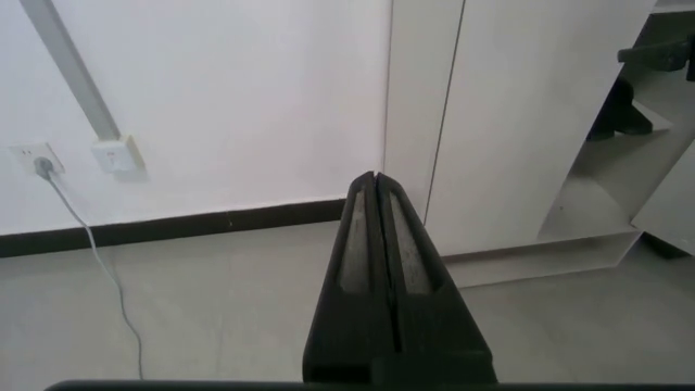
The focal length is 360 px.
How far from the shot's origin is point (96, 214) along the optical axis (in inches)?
30.38

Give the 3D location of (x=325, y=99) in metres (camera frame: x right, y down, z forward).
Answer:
(-0.040, -0.194, 0.701)

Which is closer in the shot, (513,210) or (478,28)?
(478,28)

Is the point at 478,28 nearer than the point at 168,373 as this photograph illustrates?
Yes

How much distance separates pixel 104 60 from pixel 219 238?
428 mm

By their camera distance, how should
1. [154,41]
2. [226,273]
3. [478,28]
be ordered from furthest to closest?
[226,273] > [154,41] > [478,28]

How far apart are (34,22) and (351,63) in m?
0.495

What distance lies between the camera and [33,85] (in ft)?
1.976

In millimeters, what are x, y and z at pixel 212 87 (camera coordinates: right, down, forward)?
(-243, -203, 653)

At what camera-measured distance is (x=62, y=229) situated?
781 mm

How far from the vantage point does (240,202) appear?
0.818m

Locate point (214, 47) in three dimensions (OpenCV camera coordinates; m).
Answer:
(-0.225, -0.260, 0.613)

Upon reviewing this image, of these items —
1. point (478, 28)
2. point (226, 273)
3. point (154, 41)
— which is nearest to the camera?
point (478, 28)

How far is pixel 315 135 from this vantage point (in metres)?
0.747

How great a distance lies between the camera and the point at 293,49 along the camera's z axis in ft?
2.089

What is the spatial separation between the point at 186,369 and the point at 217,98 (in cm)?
50.9

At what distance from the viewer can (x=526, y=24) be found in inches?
16.01

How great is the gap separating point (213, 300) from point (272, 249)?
0.544ft

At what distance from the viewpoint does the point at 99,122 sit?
0.643m

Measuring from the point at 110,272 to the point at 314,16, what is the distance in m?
0.692

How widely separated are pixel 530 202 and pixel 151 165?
72.6 cm

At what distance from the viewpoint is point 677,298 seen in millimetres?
772
